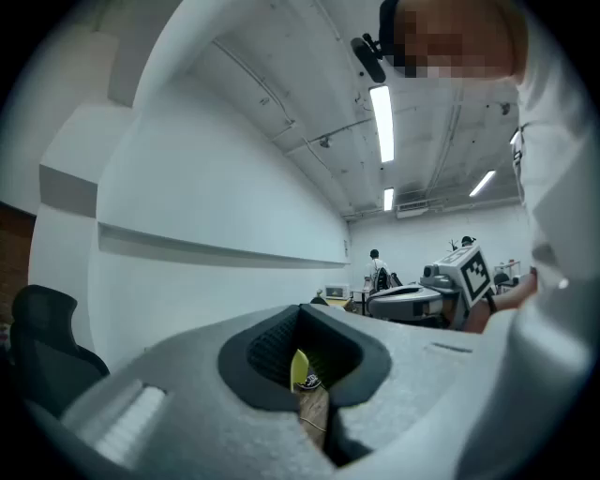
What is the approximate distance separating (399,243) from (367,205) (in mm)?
1671

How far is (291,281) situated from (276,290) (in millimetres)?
336

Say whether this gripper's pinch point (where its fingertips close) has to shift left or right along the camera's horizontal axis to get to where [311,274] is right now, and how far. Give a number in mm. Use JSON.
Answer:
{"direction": "right", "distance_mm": 197}

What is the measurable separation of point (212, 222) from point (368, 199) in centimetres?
400.8

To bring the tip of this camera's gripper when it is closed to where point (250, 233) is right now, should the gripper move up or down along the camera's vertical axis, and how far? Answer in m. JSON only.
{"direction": "up", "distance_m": 0.095}

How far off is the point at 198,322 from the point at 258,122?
7.622ft

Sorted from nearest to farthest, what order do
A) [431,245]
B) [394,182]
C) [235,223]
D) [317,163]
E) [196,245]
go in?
[196,245] < [235,223] < [317,163] < [394,182] < [431,245]

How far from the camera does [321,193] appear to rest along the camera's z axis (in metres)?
3.187

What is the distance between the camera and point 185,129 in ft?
2.636

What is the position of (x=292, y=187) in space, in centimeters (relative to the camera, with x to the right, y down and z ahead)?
(-11.7, -79.1, 214.9)

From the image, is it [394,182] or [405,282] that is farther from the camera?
[405,282]

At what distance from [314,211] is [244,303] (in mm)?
2006

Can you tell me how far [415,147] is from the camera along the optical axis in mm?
2006

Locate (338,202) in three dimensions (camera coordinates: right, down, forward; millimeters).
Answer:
(1028, -971, 3652)

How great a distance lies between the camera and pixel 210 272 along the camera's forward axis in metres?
1.074

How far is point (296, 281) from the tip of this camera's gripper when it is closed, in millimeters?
2074

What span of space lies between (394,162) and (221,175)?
10.475ft

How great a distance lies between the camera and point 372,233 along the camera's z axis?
4.586 meters

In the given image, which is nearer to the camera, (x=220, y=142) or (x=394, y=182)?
(x=220, y=142)

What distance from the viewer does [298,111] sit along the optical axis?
1516 mm

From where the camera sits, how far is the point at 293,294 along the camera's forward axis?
1.980m

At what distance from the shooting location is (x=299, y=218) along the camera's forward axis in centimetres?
216.8

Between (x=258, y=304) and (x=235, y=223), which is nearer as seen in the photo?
(x=235, y=223)

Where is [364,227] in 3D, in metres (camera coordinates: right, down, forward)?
(2.257, -0.387, 4.756)

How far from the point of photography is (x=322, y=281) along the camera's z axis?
2855 millimetres

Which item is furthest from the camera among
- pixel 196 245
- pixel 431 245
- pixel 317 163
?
pixel 431 245

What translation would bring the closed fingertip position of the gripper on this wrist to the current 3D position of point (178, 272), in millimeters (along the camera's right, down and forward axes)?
(-920, 203, 744)
